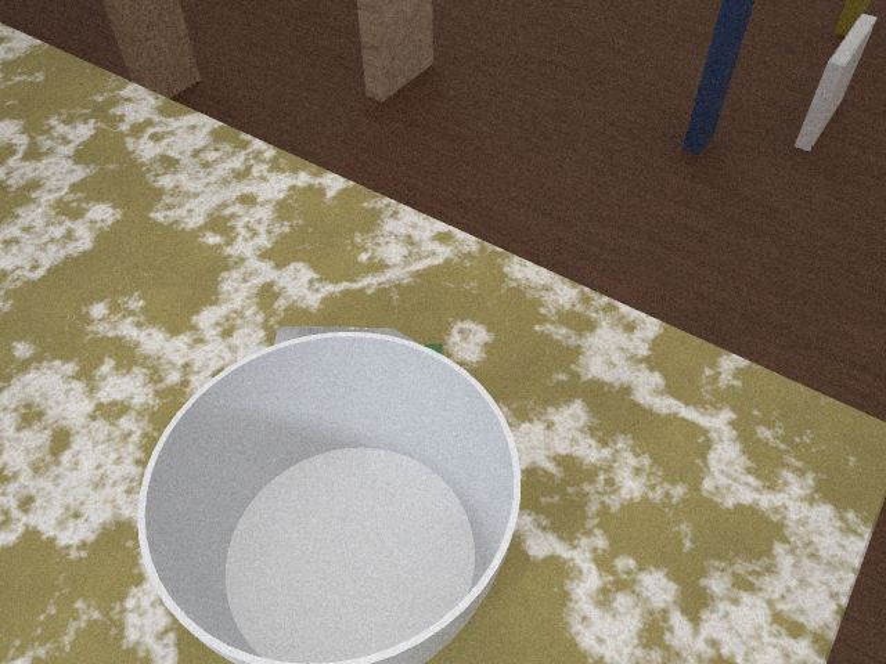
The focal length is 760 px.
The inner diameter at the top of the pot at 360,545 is 8 in.
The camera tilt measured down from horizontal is 49°.
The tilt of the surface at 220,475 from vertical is 13°.
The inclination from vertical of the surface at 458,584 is 90°.
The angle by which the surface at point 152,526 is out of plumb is 5°.
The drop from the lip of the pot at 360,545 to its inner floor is 4 in.
